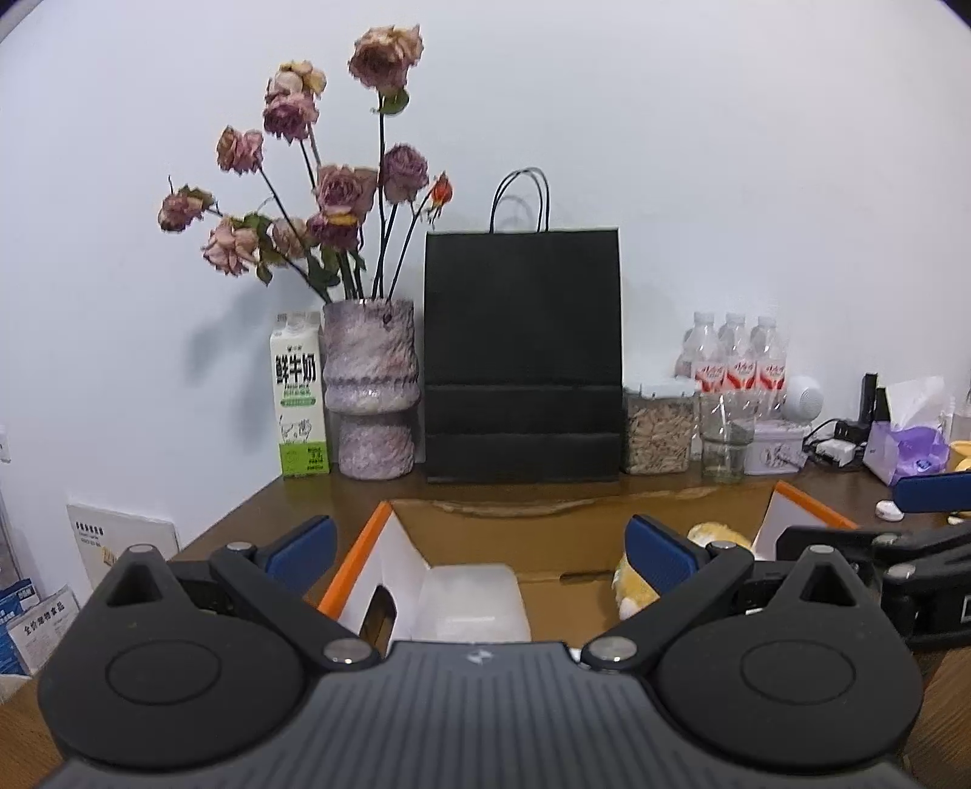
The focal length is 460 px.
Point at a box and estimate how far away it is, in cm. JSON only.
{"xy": [564, 549], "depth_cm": 34.0}
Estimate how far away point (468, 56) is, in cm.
59.6
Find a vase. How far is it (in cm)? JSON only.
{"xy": [369, 338], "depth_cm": 56.1}
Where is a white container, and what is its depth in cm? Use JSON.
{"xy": [777, 448], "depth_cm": 55.1}
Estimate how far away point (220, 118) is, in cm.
62.5
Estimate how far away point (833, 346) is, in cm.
64.6
